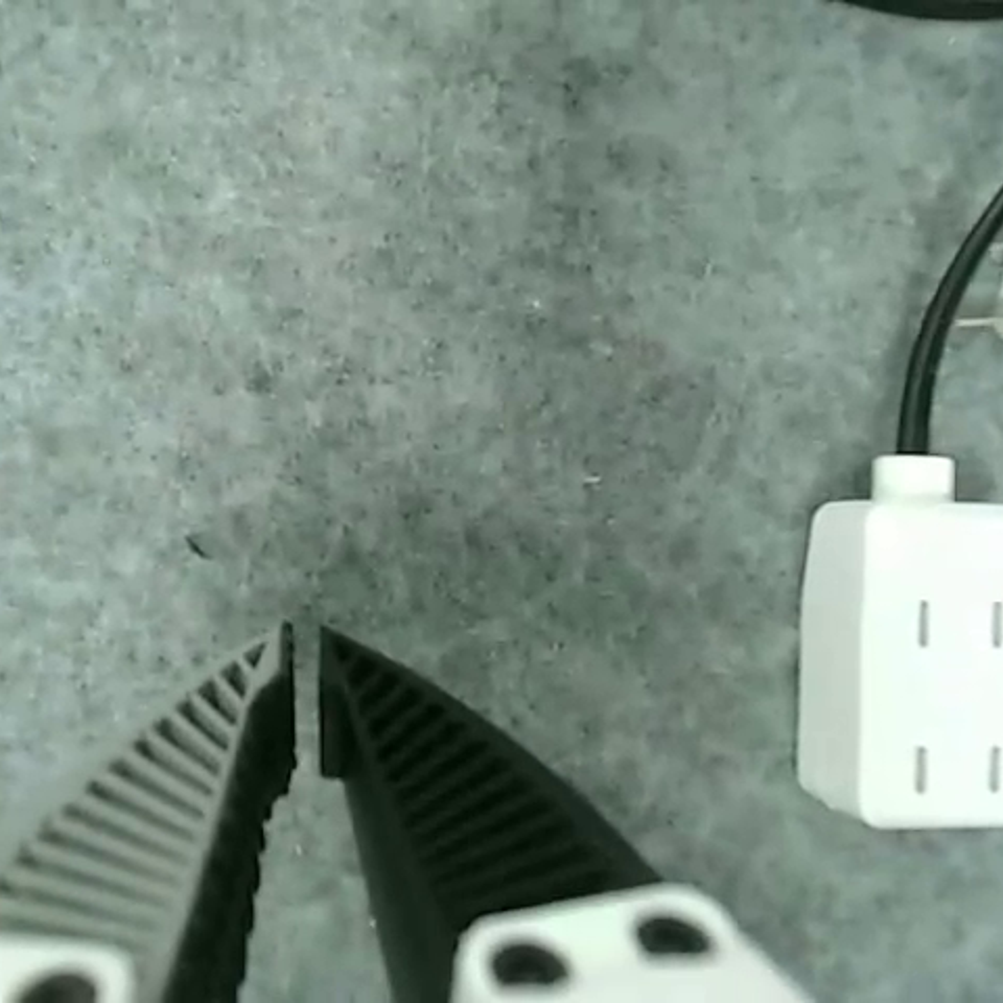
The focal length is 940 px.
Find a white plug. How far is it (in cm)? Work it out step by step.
Pixel: (920, 669)
Edge pixels: (917, 829), (925, 457)
Size in the image = √((925 − 917)² + (829 − 457)²) = 372 px
Physical size ≈ 5.7 cm
Depth = focal length × physical size / size in the image = 940 × 5.7 / 372 = 14.4 cm
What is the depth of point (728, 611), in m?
0.157
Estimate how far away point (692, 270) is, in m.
0.157
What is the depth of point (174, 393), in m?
0.144
